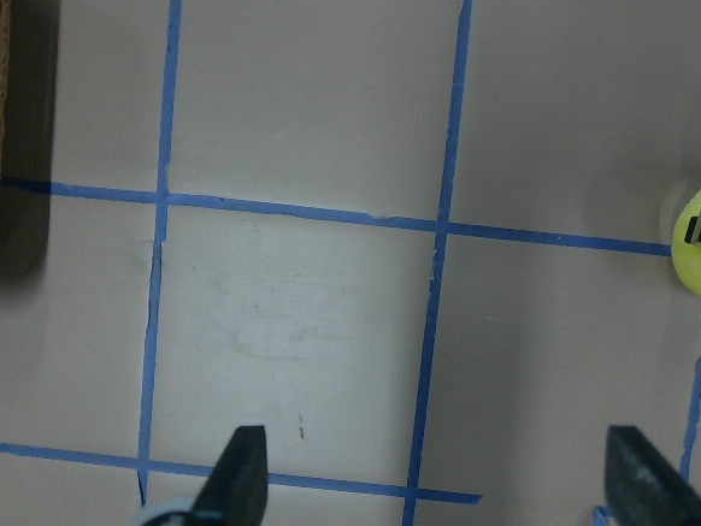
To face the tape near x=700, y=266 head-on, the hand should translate 22.7 cm right and 0.8 cm up.
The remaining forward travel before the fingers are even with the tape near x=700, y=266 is 26.8 cm.
